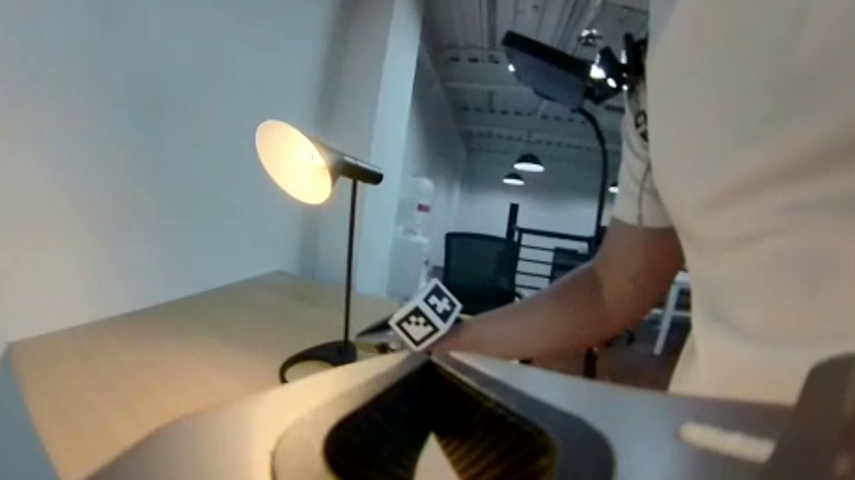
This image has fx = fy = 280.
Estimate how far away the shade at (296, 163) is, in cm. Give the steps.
Physical size: about 15.3 cm
Opposite edges: (259, 127), (328, 195)
Size in pixels = sqrt((328 - 259)^2 + (195 - 127)^2) = 97 px
Depth = focal length * physical size / size in pixels = 280 * 15.3 / 97 = 44.2 cm
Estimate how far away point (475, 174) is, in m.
4.120
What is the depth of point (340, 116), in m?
1.338
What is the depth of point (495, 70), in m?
2.983
